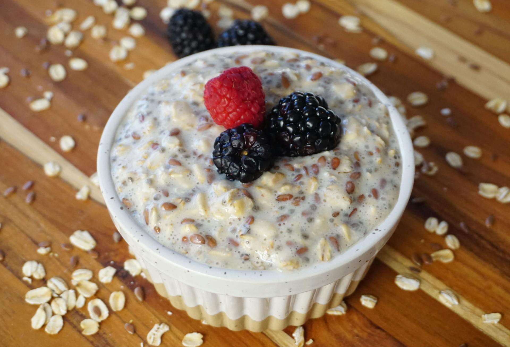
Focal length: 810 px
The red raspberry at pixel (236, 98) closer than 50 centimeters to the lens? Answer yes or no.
yes
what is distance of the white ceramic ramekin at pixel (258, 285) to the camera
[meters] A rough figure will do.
0.24 meters
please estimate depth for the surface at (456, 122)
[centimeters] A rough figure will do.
33 centimeters
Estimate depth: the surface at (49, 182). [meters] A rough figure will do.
0.32 meters
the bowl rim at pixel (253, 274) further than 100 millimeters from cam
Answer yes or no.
yes
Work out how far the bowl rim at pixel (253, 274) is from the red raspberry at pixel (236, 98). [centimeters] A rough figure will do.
5 centimeters
